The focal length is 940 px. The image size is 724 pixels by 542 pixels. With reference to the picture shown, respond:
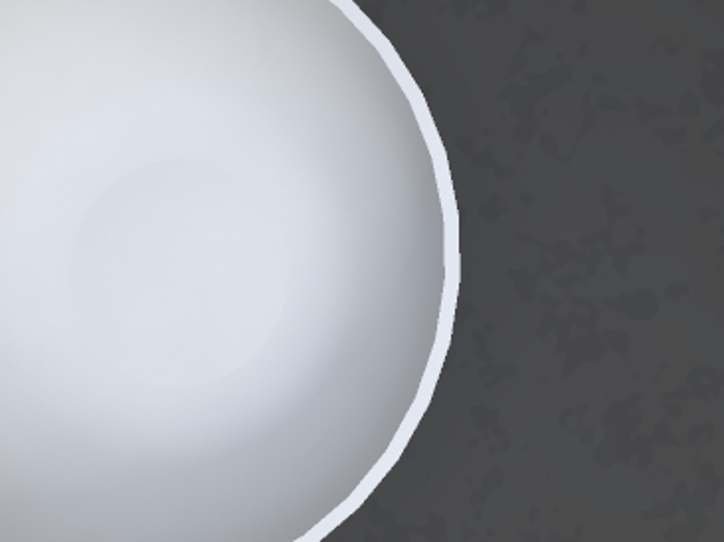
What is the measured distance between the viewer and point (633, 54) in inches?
9.28

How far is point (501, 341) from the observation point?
23.5 centimetres

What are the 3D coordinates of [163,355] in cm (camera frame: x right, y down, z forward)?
(-5.2, 2.2, 24.2)

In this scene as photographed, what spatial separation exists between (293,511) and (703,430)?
0.328ft

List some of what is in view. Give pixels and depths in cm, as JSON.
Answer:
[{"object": "bowl", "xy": [131, 260], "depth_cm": 24.4}]

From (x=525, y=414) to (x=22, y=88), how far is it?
0.487 ft

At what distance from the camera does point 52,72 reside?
23.4 centimetres

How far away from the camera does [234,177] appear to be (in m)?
0.242

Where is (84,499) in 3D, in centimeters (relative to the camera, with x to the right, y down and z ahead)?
(-6.7, 5.5, 22.3)

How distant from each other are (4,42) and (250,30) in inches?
2.32

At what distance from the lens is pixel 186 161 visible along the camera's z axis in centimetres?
24.4

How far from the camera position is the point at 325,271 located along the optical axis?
0.236 meters

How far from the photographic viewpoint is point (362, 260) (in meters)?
0.228

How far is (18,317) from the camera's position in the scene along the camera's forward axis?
243 millimetres
